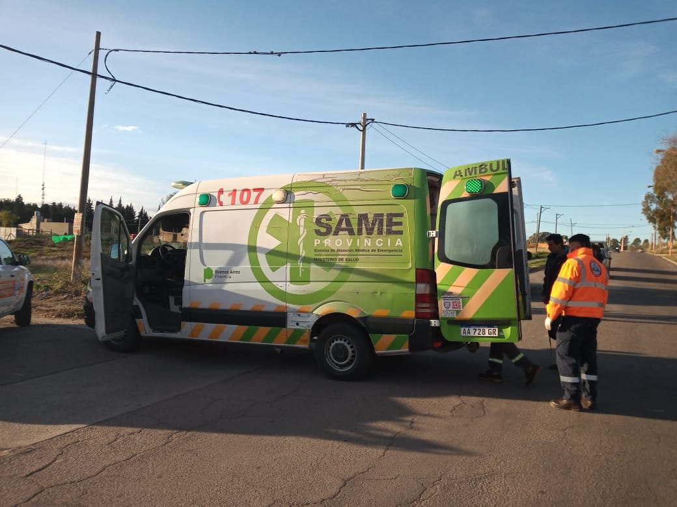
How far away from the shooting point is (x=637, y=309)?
15.0m

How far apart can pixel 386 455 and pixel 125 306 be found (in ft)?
16.6

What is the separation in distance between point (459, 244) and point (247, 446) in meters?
3.22

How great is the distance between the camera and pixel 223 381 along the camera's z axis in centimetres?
678

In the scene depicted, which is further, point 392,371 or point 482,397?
point 392,371

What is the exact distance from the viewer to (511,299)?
598cm

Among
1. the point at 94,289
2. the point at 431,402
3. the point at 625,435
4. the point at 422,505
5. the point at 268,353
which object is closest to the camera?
the point at 422,505

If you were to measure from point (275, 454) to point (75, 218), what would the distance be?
38.6 ft

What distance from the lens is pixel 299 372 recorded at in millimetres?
7277

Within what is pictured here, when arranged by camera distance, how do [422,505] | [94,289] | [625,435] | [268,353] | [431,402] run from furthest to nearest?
[268,353] → [94,289] → [431,402] → [625,435] → [422,505]

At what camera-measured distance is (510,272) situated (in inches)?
235

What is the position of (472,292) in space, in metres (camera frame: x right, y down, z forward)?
(1.51, 0.45, 6.14)

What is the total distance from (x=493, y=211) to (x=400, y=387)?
2.34m

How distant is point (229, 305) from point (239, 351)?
1721 mm

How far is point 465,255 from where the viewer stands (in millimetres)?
6215

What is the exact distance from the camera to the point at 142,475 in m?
3.98

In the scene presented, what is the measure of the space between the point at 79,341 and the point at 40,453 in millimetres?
4914

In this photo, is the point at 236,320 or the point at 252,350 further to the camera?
the point at 252,350

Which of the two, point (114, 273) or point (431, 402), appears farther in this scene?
point (114, 273)

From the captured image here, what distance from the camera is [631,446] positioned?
4.61 metres

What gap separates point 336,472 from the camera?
405cm

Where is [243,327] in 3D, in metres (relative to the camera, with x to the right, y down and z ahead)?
(-1.27, 1.00, 7.26)

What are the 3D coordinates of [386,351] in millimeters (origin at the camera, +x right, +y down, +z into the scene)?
(576, 1172, 6457)
